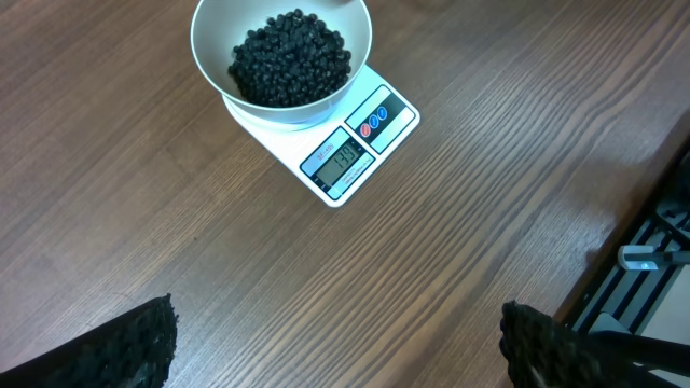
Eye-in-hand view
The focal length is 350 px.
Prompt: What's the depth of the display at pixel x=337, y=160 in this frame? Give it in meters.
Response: around 0.382 meters

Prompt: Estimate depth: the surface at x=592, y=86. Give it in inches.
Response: around 17.6 inches

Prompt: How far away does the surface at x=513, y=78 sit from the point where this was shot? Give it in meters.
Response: around 0.443 meters

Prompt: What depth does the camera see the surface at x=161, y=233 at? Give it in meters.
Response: around 0.373 meters

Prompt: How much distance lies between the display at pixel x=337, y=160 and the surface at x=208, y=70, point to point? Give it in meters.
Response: around 0.154 meters

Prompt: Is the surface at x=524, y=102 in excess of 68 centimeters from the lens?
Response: no

